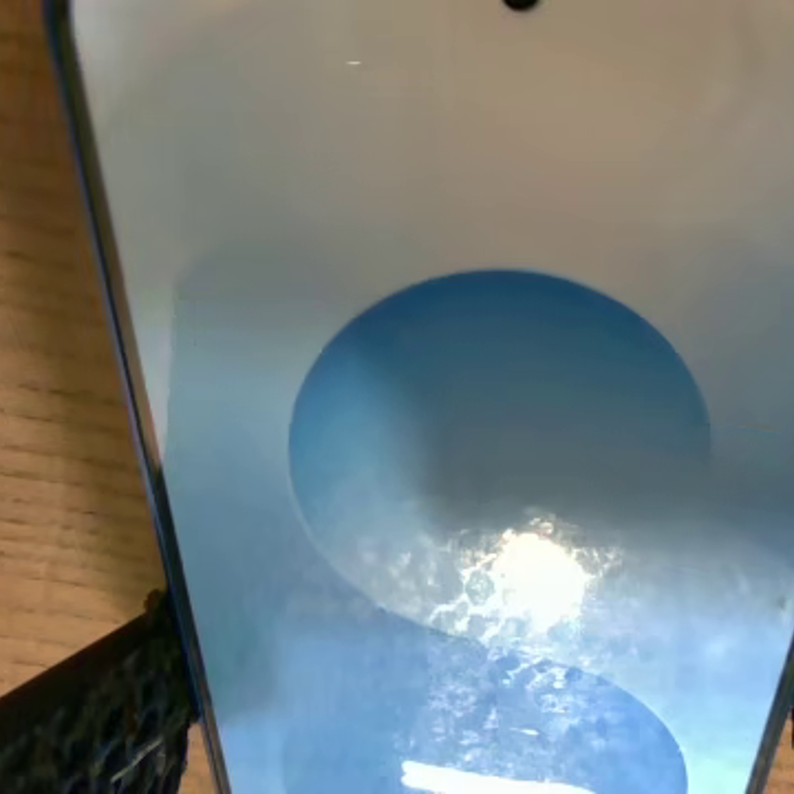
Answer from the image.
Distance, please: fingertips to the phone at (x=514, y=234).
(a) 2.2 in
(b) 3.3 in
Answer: a
